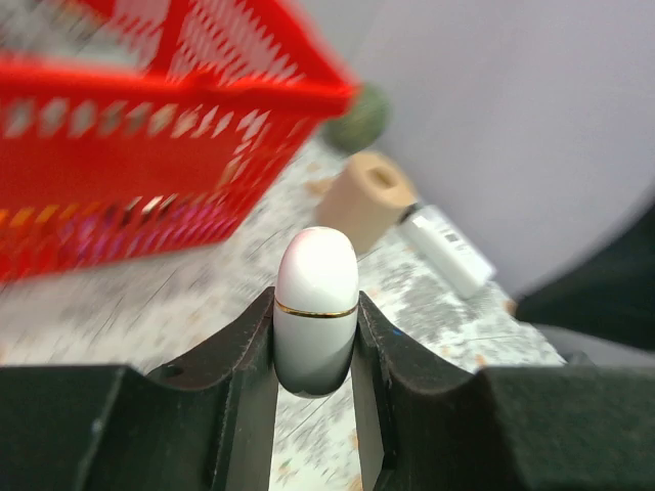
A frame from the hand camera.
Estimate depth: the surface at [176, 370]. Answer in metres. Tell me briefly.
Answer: From the viewpoint of this photo, the surface at [176, 370] is 0.074 meters away.
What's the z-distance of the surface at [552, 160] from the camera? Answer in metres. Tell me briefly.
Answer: From the lens, the surface at [552, 160] is about 0.670 meters away.
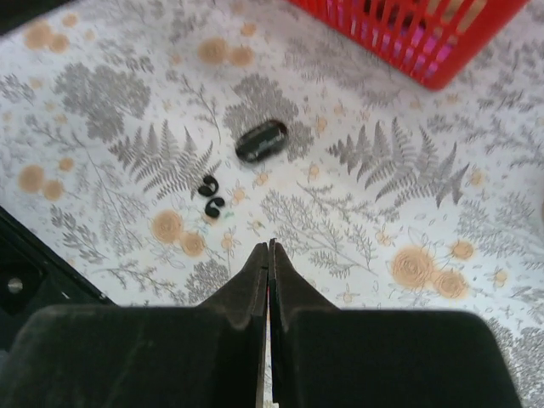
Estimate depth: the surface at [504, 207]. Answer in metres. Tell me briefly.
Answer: From the viewpoint of this photo, the surface at [504, 207] is 0.356 meters away.
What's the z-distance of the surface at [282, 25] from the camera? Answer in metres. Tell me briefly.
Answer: From the lens, the surface at [282, 25] is about 0.432 meters away.
